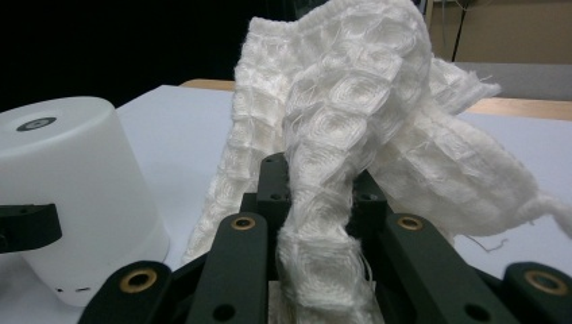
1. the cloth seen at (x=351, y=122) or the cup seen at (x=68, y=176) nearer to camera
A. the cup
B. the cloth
B
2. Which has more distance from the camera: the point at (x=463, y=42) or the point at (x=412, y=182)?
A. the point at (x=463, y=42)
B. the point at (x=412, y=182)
A
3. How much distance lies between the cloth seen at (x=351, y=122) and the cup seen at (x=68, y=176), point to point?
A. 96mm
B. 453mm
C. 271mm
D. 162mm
D
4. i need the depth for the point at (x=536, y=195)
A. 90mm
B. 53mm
A
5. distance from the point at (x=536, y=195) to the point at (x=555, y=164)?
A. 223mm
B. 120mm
A
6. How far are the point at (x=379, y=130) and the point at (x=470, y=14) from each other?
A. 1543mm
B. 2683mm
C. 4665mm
A
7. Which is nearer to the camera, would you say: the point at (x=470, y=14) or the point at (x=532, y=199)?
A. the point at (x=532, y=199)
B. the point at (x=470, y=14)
A
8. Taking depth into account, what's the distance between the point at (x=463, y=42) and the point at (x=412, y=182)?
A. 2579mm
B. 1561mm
B
